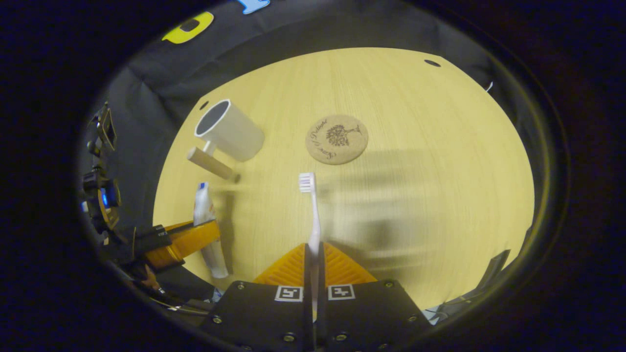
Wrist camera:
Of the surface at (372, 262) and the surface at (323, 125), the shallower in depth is the surface at (372, 262).
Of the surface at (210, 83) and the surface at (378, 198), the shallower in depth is the surface at (378, 198).
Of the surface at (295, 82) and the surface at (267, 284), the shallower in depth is the surface at (267, 284).
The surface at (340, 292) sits 6.5 cm from the camera.
